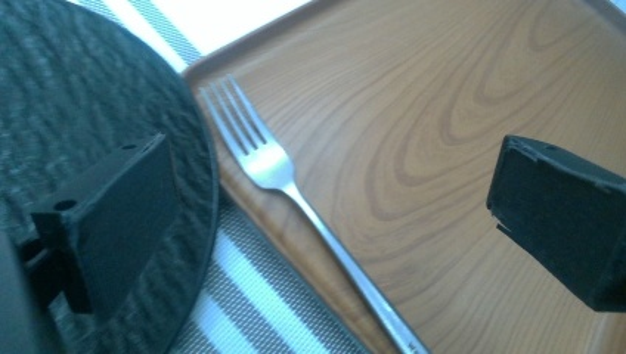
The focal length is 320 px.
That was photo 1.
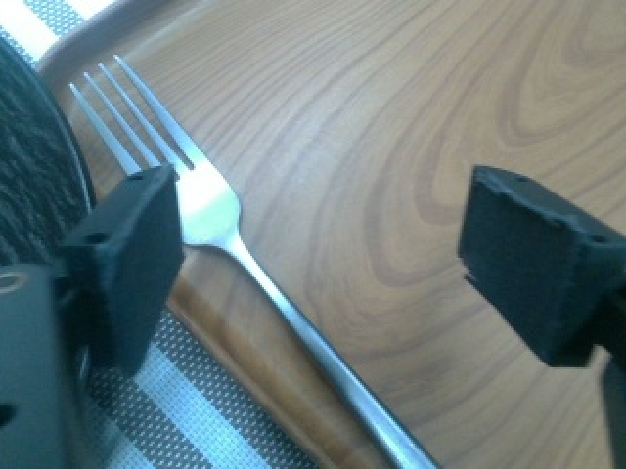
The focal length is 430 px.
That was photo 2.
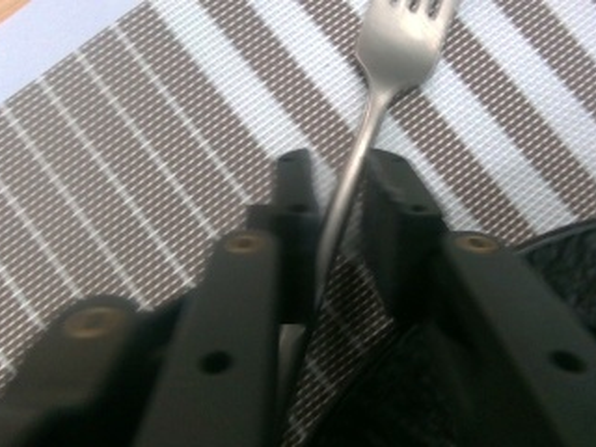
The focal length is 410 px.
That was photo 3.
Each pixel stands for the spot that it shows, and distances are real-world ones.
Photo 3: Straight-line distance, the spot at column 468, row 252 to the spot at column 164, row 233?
approximately 7.7 centimeters

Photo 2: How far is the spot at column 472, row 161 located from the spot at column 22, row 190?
approximately 14.2 centimeters

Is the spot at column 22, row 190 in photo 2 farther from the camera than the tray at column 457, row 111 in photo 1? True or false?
false

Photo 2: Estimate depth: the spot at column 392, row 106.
approximately 15.2 centimeters

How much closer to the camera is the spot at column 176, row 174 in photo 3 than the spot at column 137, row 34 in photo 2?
3.0 centimeters

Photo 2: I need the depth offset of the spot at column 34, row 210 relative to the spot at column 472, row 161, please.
approximately -4.0 centimeters

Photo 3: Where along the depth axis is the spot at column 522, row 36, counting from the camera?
approximately 11.3 centimeters

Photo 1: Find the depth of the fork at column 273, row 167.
approximately 16.6 centimeters

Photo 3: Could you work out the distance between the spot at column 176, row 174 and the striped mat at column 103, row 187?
approximately 2.0 centimeters

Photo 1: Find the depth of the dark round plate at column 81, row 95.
approximately 14.8 centimeters

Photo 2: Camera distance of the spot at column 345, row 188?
approximately 14.2 centimeters

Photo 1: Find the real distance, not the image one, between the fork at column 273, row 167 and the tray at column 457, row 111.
approximately 12.9 centimeters

